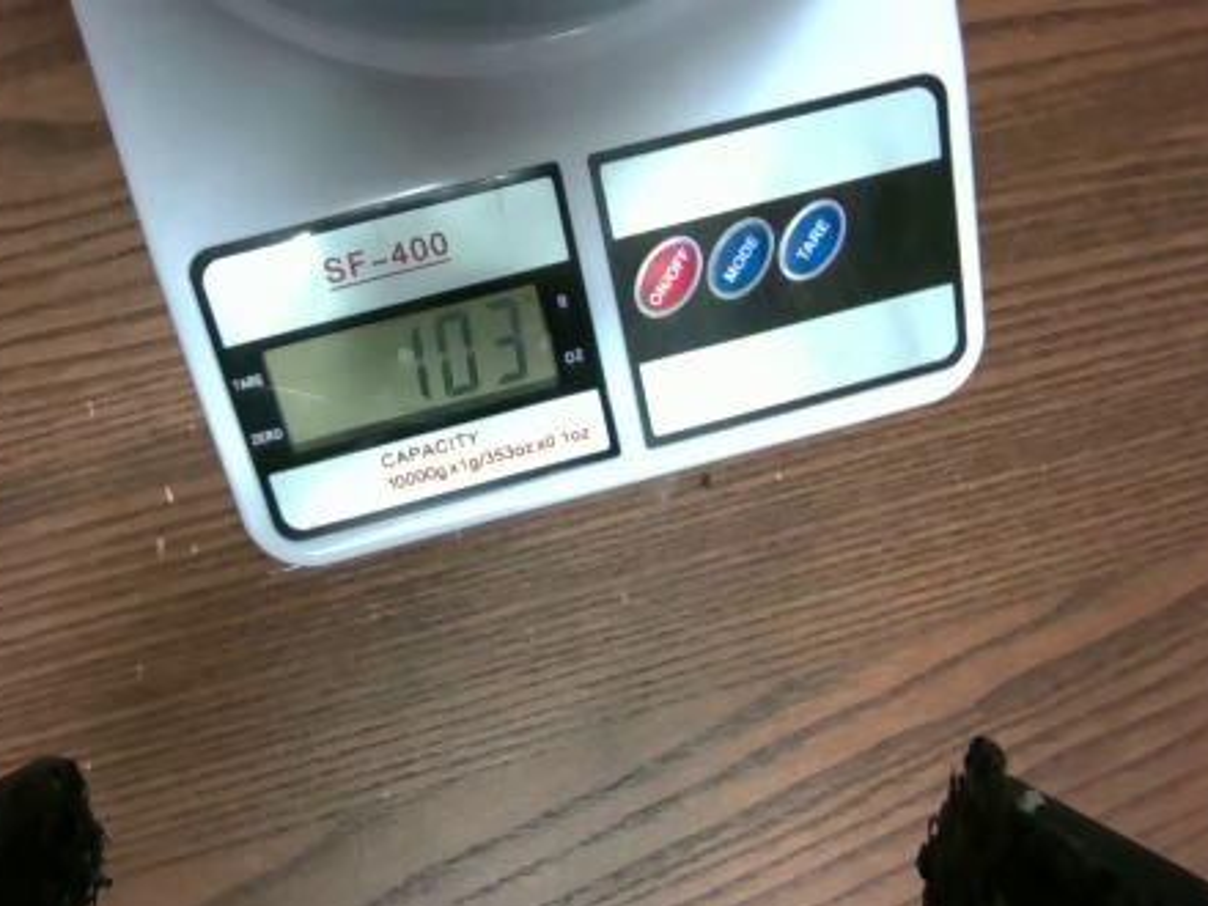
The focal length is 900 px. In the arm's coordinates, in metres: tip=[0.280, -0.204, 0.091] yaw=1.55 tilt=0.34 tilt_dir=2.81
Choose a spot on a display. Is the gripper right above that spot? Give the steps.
Display: at (424, 366)
Going straight down, the gripper lands at: (481, 593)
Gap right in the picture ≈ -0.012 m
Gap up in the picture ≈ 0.048 m
Picture right, in the arm's axes = (cos(yaw), sin(yaw)) = (cos(1.55), sin(1.55)) = (0.021, 1.000)
Picture up, in the arm's axes = (-sin(yaw), cos(yaw)) = (-1.000, 0.021)
Move = gap right × picture right + gap up × picture up = -0.012 × (0.021, 1.000) + 0.048 × (-1.000, 0.021) = (-0.048, -0.011) m
New position = tip + move = (0.280, -0.204) + (-0.048, -0.011) = (0.232, -0.215) m
Length of the move = √((-0.048)² + (-0.011)²) = 0.049 m
Lined up (within 0.02 m)? 0.049 ≥ 0.02, so no
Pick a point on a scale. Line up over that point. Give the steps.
Scale: at (564, 231)
Going straight down, the gripper lands at: (481, 593)
Gap right in the picture ≈ 0.013 m
Gap up in the picture ≈ 0.072 m
Picture right, in the arm's axes = (cos(yaw), sin(yaw)) = (cos(1.55), sin(1.55)) = (0.021, 1.000)
Picture up, in the arm's axes = (-sin(yaw), cos(yaw)) = (-1.000, 0.021)
Move = gap right × picture right + gap up × picture up = 0.013 × (0.021, 1.000) + 0.072 × (-1.000, 0.021) = (-0.072, 0.015) m
New position = tip + move = (0.280, -0.204) + (-0.072, 0.015) = (0.208, -0.189) m
Length of the move = √((-0.072)² + 0.015²) = 0.074 m
Lined up before the move (within 0.02 m)? 0.074 ≥ 0.02, so no
